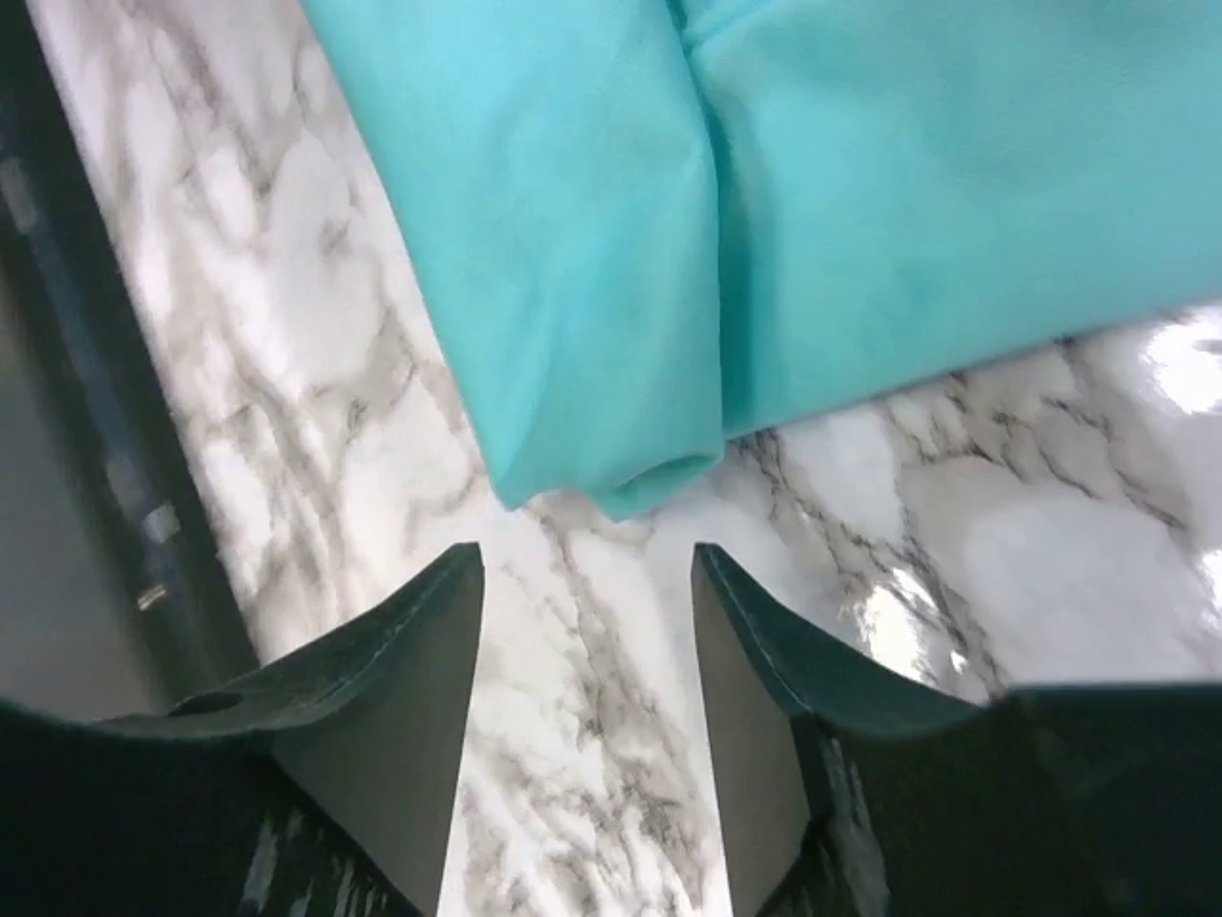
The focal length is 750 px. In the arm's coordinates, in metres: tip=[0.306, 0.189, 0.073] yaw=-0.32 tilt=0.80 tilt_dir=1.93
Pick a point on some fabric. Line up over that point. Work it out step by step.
Fabric: pixel (697, 224)
Where the gripper would land: (719, 480)
Gap right in the image ~ 0.005 m (as if seen from straight overhead; perspective puts the point's pixel left of the landing spot)
Gap up in the image ~ 0.064 m
Image right, in the arm's axes = (cos(yaw), sin(yaw)) = (cos(-0.32), sin(-0.32)) = (0.949, -0.315)
Image up, in the arm's axes = (-sin(yaw), cos(yaw)) = (0.315, 0.949)
Move = gap right * image right + gap up * image up = 0.005 * (0.949, -0.315) + 0.064 * (0.315, 0.949) = (0.025, 0.059) m
Target = tip + move = (0.306, 0.189) + (0.025, 0.059) = (0.331, 0.248) m
Distance to move = sqrt(0.025**2 + 0.059**2) = 0.064 m
Already lined up (within 0.02 m)? 0.064 >= 0.02, so no
